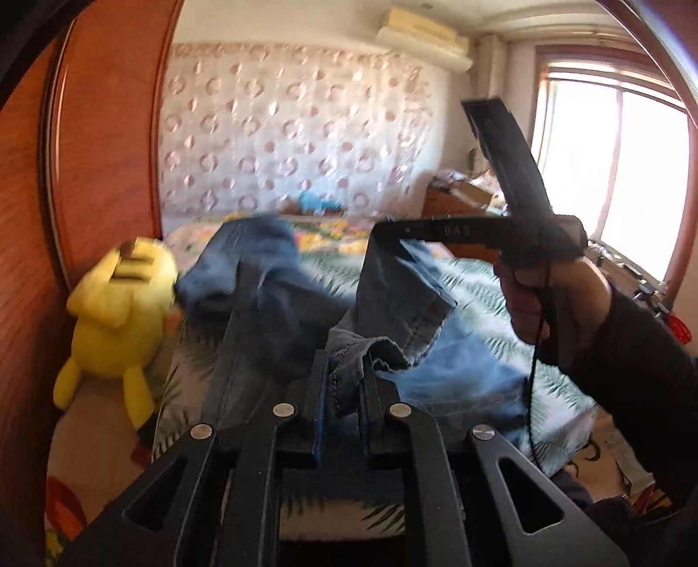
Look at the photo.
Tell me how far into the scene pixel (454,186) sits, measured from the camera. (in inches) 74.9 in
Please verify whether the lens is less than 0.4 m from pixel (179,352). yes
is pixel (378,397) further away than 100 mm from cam no
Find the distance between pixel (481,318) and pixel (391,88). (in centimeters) 203.8 cm
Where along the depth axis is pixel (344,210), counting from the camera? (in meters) 2.110 m
